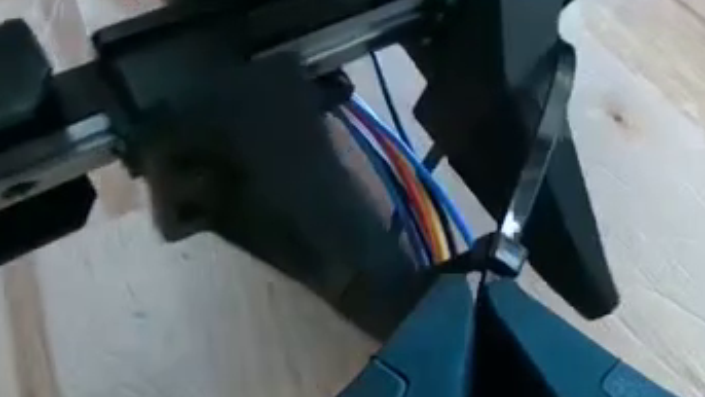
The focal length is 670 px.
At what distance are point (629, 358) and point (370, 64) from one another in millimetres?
137

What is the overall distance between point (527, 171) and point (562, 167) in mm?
15

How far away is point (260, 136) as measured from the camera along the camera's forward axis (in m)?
0.121

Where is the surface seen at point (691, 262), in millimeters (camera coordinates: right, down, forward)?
(98, 18, 184)

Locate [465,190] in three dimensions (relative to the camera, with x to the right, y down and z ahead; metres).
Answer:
(0.036, -0.003, 0.207)

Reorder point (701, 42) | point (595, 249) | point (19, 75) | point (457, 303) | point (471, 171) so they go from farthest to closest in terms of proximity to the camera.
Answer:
point (701, 42) → point (471, 171) → point (595, 249) → point (19, 75) → point (457, 303)

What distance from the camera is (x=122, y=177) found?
0.218 metres

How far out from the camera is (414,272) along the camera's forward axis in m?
0.125

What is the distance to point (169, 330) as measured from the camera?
0.184 m

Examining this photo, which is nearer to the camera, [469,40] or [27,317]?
[469,40]

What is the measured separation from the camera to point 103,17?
273 millimetres

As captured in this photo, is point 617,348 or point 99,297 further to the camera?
point 99,297

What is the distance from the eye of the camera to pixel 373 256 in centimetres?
12.4

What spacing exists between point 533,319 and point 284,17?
0.085 meters

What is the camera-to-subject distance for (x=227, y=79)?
0.120 meters

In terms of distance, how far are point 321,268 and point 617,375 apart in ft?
0.219

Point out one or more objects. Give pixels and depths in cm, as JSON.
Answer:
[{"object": "strap", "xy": [537, 153], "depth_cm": 12.9}]

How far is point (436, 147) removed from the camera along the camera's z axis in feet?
0.627
